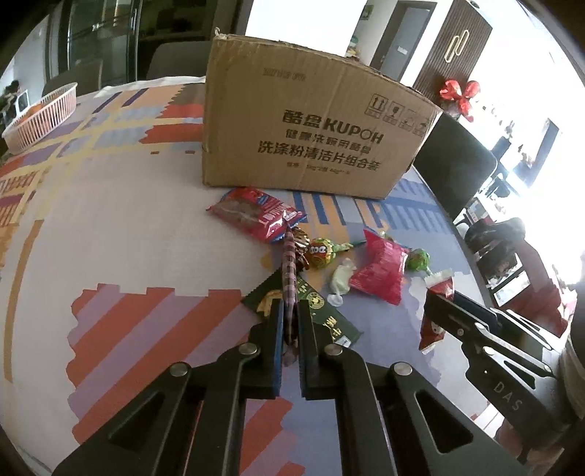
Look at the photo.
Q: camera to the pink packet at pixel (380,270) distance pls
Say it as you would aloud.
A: eighteen centimetres
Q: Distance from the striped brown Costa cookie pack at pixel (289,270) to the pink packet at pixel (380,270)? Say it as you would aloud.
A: nine centimetres
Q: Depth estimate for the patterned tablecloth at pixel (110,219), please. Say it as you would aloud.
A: seventeen centimetres
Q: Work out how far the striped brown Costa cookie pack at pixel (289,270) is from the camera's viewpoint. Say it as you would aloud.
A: thirteen centimetres
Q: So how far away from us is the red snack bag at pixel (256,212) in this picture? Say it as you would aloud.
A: twenty centimetres
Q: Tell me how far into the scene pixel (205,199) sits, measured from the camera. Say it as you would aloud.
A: twenty-one centimetres
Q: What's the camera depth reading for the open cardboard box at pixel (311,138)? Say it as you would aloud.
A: nineteen centimetres
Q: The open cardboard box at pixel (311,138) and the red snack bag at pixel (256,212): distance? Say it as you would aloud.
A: eight centimetres
